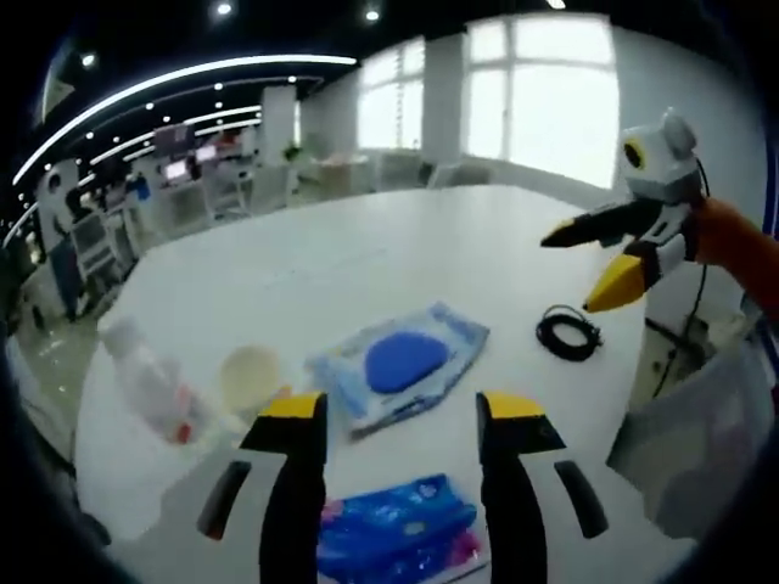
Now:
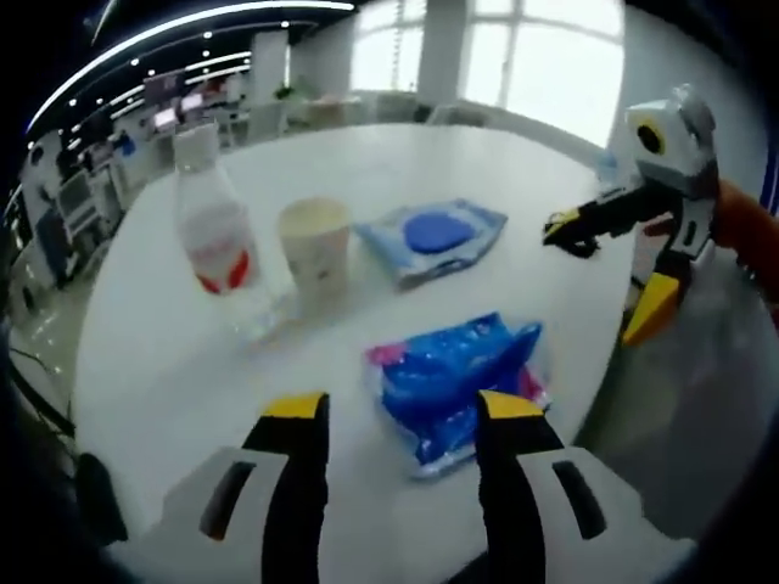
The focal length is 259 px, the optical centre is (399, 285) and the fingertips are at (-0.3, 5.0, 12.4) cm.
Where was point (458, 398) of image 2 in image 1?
[394, 556]
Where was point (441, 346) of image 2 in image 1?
[381, 509]
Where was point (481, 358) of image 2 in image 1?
[419, 525]
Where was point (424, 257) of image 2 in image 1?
[382, 398]
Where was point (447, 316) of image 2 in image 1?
[395, 474]
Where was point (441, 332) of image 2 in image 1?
[384, 493]
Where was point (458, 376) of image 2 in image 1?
[394, 540]
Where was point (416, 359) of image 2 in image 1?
[351, 522]
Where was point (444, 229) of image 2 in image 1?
[412, 356]
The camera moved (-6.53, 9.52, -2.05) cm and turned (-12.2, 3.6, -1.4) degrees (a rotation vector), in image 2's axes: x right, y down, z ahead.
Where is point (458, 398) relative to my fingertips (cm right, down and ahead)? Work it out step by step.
Same point in image 1: (394, 556)
Lens distortion: too large to triangulate
Estimated depth ~ 15.6 cm
Right of the camera ~ 3.9 cm
Down from the camera ~ 7.4 cm
From the fingertips = (right, down, depth) - fingertips = (3.9, 7.4, 15.6) - (-0.3, 5.0, 12.4) = (4.2, 2.4, 3.2) cm
Between the fingers? no
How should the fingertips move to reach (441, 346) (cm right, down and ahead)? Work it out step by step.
Same point in image 1: (381, 509)
Lens distortion: too large to triangulate
Estimated depth ~ 20.1 cm
Right of the camera = (x - centre x) * depth / focal length = (441 - 399) * 20.1 / 259 = 3.3 cm
Down from the camera = (y - centre y) * depth / focal length = (346 - 285) * 20.1 / 259 = 4.7 cm
From the fingertips = (right, down, depth) - fingertips = (3.3, 4.7, 20.1) - (-0.3, 5.0, 12.4) = (3.6, -0.3, 7.7) cm
Between the fingers? no
